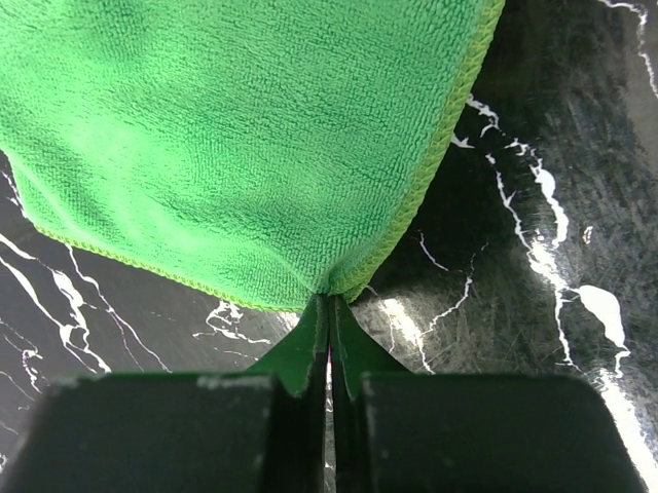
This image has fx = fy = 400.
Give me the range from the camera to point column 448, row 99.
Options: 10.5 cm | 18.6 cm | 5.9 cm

10.5 cm

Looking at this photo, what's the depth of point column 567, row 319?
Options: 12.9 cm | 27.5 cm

12.9 cm

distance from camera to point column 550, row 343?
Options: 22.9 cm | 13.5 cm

13.5 cm

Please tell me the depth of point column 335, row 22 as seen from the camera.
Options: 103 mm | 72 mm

103 mm

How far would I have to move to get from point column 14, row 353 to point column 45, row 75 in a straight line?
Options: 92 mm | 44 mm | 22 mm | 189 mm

189 mm

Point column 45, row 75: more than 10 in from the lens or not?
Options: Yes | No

No

